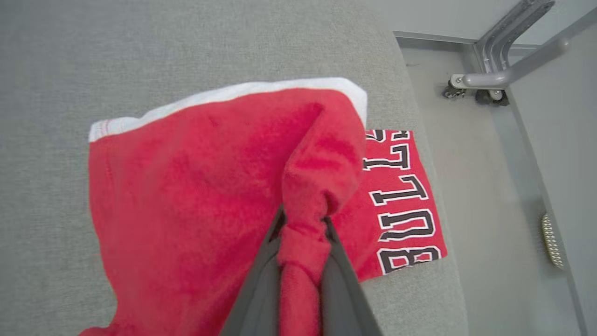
range to point (508, 54): 77 cm
point (496, 18) or point (371, 114) in front: point (371, 114)
est. distance point (127, 98) to point (371, 114): 22 cm
deeper of point (315, 49) and point (127, 98): point (315, 49)
point (321, 39) depth: 24 cm
distance point (370, 84) to point (321, 39): 7 cm
depth reading for point (370, 84): 23 cm
